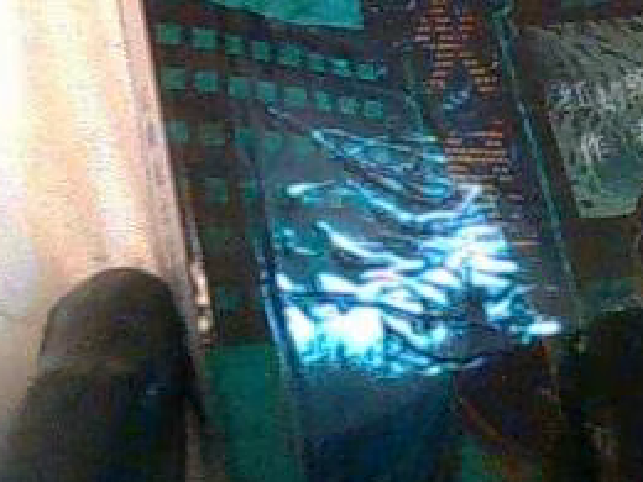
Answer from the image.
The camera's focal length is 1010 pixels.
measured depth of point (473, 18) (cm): 11.3
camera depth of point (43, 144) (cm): 9.9
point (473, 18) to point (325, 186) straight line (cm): 2.9
